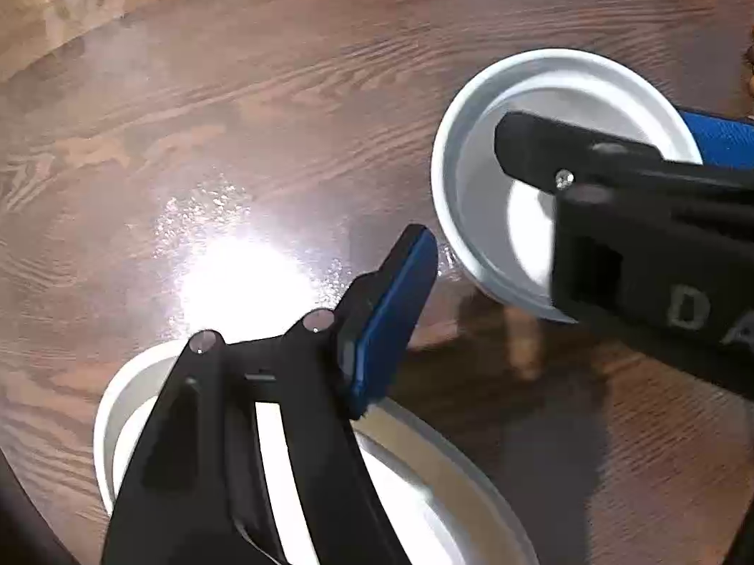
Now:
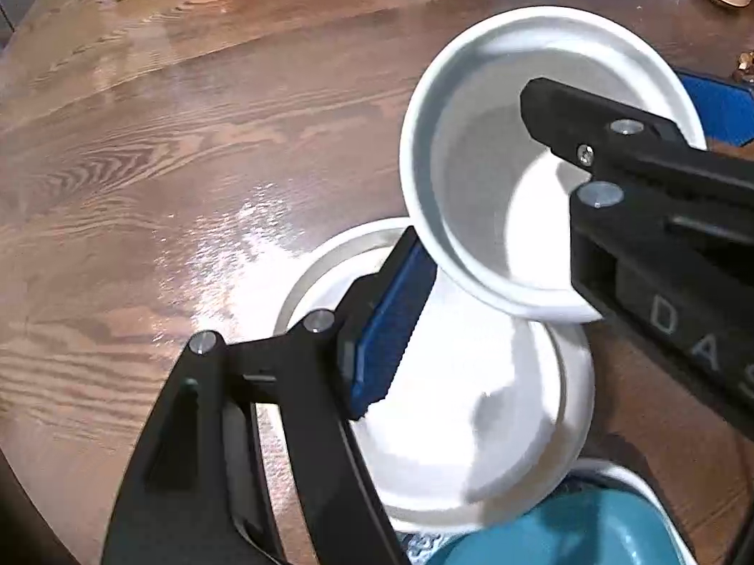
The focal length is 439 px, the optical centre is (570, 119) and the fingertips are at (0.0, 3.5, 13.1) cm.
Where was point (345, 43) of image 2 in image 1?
[221, 12]
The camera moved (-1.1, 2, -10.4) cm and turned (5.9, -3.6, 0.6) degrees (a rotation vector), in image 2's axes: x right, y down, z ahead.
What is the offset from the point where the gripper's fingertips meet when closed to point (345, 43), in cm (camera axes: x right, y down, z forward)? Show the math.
Same point in image 1: (221, 12)
Lens distortion: too large to triangulate
Estimated depth ≈ 28.8 cm
Right of the camera ≈ -16.5 cm
Down from the camera ≈ -5.5 cm
Offset = (right, down, depth) − fingertips = (-16.5, -5.5, 28.8) − (0.0, 3.5, 13.1) = (-16.5, -9.0, 15.7) cm
Would the fingertips close on that exact spot? no
